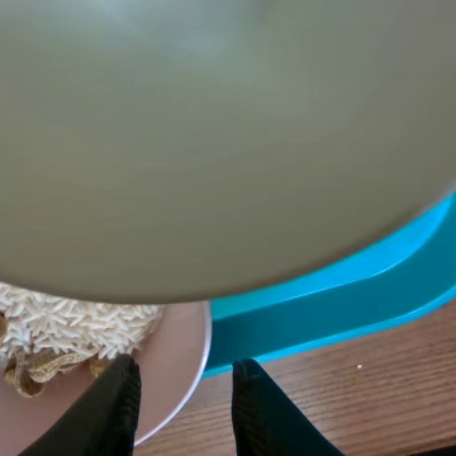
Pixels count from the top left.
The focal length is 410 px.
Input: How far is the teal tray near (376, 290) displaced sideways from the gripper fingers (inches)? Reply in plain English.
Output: Close to 2.9 inches to the right.
